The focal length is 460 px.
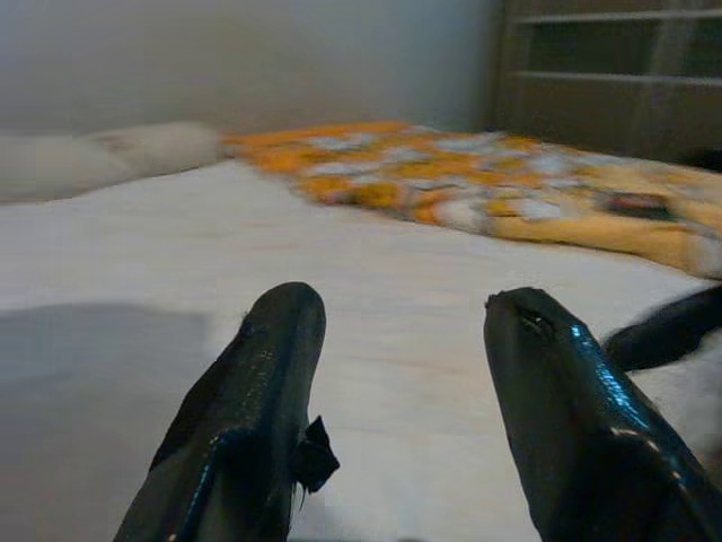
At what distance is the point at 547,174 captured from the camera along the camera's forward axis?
1.13 meters

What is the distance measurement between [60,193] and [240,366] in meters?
1.01

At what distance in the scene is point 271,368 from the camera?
0.07 meters

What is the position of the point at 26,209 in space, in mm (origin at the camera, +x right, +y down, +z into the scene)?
(-641, -123, 866)

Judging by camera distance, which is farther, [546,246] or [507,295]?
[546,246]

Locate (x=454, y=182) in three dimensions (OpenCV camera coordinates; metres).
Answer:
(0.206, -0.211, 1.061)

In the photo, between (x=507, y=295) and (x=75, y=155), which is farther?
(x=75, y=155)

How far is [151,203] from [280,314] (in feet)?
3.04

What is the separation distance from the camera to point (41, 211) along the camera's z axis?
864 millimetres

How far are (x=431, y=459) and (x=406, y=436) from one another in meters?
0.03

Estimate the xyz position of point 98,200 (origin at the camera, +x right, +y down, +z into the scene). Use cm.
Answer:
(-52.9, -14.6, 90.8)

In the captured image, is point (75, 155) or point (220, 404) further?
point (75, 155)

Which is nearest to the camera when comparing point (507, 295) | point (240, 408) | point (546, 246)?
point (240, 408)

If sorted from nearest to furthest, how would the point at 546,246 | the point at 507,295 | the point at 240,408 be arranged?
the point at 240,408, the point at 507,295, the point at 546,246

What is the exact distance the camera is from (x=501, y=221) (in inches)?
32.02

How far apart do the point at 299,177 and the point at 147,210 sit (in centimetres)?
34.3

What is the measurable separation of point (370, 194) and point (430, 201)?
0.12 metres

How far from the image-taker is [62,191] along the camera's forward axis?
89.0 centimetres

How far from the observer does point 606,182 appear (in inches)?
42.05

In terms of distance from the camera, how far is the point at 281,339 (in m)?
0.07

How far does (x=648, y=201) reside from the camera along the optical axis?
3.033ft

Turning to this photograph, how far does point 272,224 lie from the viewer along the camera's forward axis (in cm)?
84.0

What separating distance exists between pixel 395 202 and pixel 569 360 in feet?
2.69
